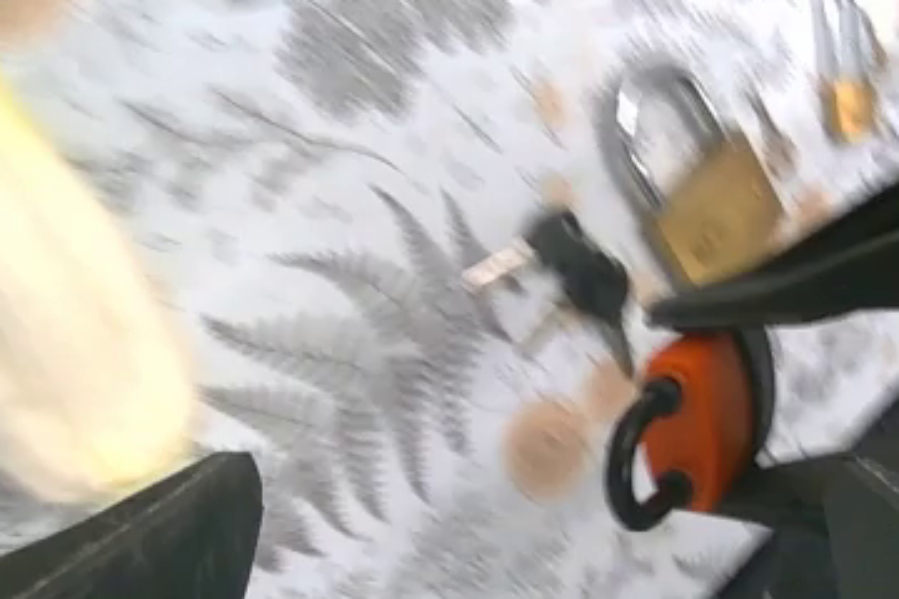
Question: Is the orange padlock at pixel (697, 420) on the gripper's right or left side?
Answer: right

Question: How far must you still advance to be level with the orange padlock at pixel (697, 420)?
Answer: 57 millimeters

